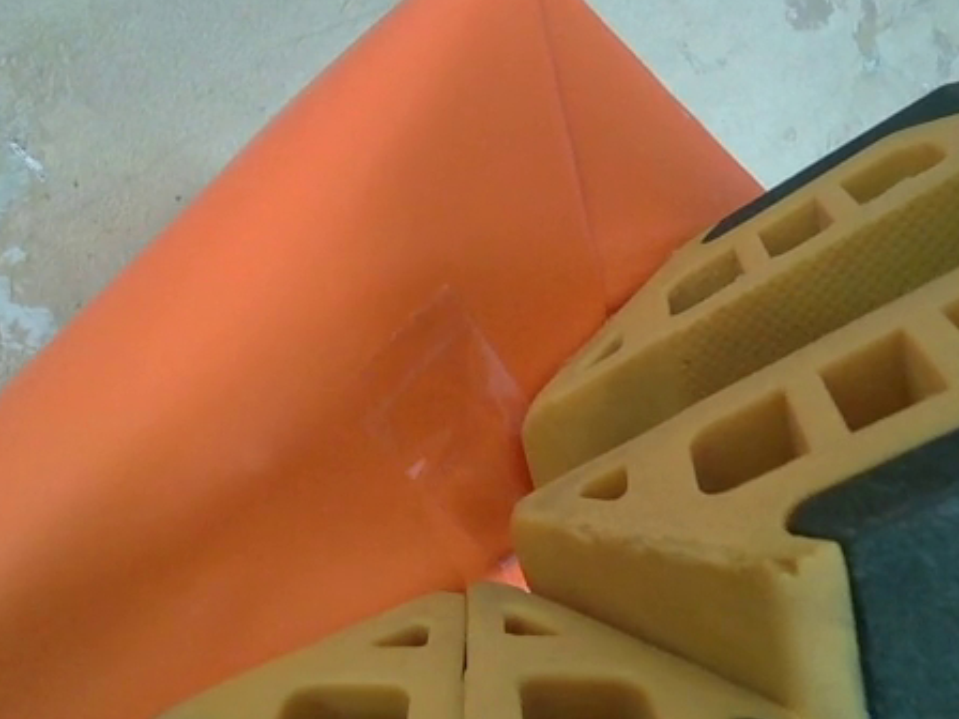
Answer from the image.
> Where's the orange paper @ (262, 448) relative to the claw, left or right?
Left.
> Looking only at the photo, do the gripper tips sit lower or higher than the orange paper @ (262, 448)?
Lower.
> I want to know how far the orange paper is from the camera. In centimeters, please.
About 8.3 centimeters.
